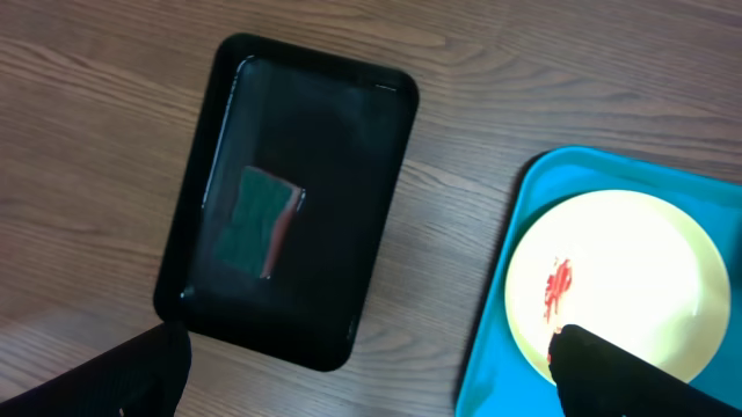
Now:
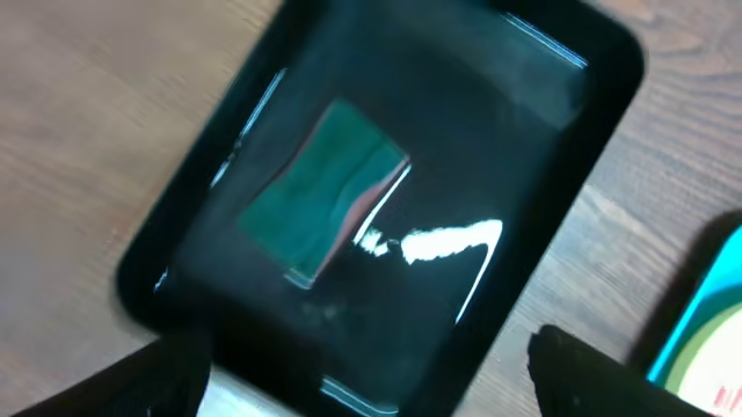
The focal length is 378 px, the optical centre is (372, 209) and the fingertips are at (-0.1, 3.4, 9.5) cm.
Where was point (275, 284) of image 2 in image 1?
[248, 283]
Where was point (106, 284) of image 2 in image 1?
[152, 309]
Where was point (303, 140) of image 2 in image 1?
[233, 196]
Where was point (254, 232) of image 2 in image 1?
[221, 257]
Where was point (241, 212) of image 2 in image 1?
[213, 247]
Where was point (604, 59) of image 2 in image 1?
[405, 88]
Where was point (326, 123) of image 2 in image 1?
[243, 182]
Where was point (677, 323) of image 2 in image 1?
[505, 241]
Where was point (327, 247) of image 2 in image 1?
[264, 256]
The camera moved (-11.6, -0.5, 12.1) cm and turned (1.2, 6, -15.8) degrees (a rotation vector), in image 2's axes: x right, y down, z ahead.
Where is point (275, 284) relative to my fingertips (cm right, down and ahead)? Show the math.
Match in image 1: (248, 283)
Lens distortion: small
Corrected for the turn = (248, 283) rotated by (-1.2, -6, 15.8) degrees = (185, 251)
Disparity in x = 185 - 275 = -90 px
Pixels from centre = 185 - 372 = -187 px
Depth = (focal length · move right - pixels from centre · move ahead) / disparity = (378 · (-11.6) - (-187) · 12.1) / (-90) = (-4384.8 - (-2262.7)) / (-90) = -2122.1 / (-90) = 23.6 cm
Right of the camera = (x - centre x) · depth / focal length = (275 - 372) · 23.6 / 378 = -6.1 cm
Down from the camera = (y - centre y) · depth / focal length = (284 - 209) · 23.6 / 378 = 4.7 cm
From the fingertips = (right, down, depth) - fingertips = (-6.1, 4.7, 23.6) - (-0.1, 3.4, 9.5) = (-6.0, 1.3, 14.1) cm
Would the fingertips close on that exact spot? no
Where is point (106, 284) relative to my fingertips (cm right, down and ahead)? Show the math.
Match in image 1: (152, 309)
Lens distortion: small
Corrected for the turn = (152, 309) rotated by (-1.2, -6, 15.8) degrees = (72, 251)
Disparity in x = 72 - 106 = -34 px
Pixels from centre = 72 - 372 = -300 px
Depth = (focal length · move right - pixels from centre · move ahead) / disparity = (378 · (-11.6) - (-300) · 12.1) / (-34) = (-4384.8 - (-3630)) / (-34) = -754.8 / (-34) = 22.2 cm
Right of the camera ≈ -15.9 cm
Down from the camera ≈ 4.4 cm
From the fingertips = (right, down, depth) - fingertips = (-15.9, 4.4, 22.2) - (-0.1, 3.4, 9.5) = (-15.8, 1.0, 12.7) cm
Would the fingertips close on that exact spot? no
